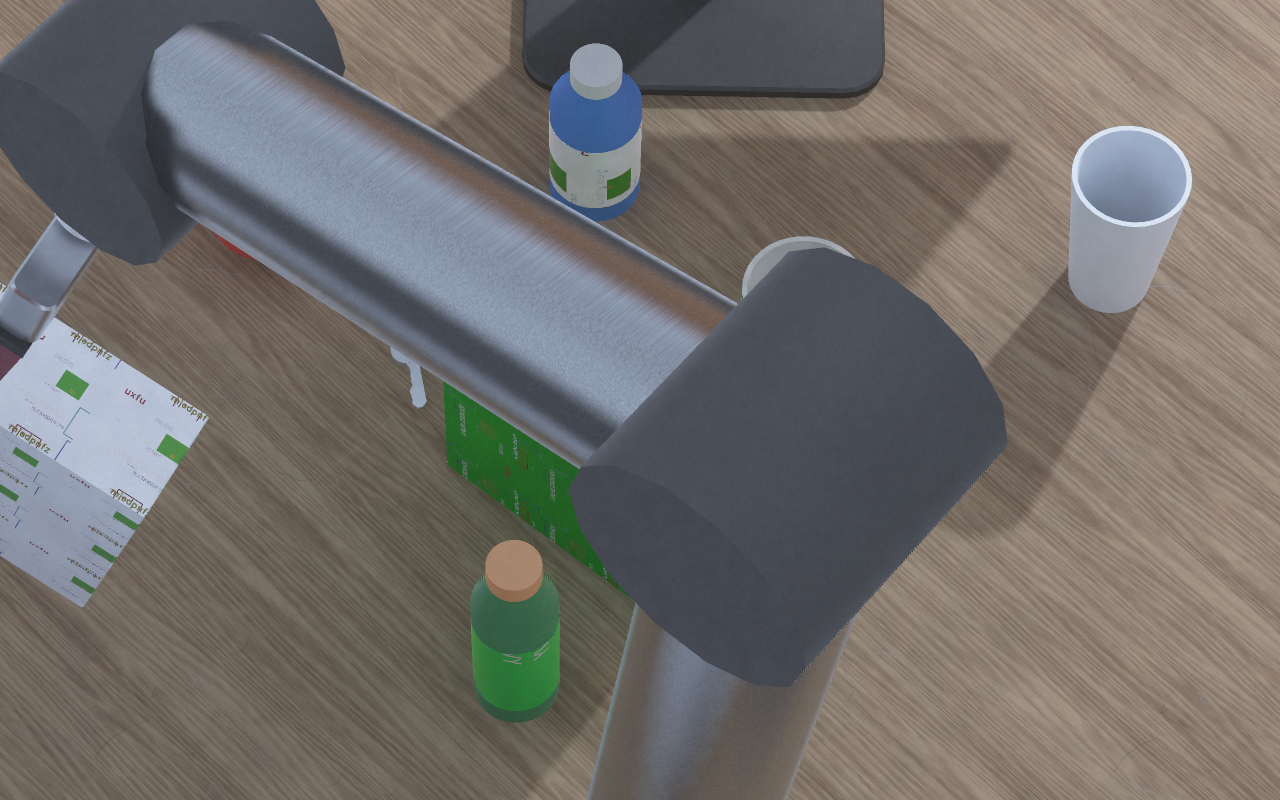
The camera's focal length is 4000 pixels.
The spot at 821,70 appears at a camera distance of 241 cm.
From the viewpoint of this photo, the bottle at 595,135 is 229 cm away.
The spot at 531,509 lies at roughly 225 cm from the camera.
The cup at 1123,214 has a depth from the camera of 234 cm.
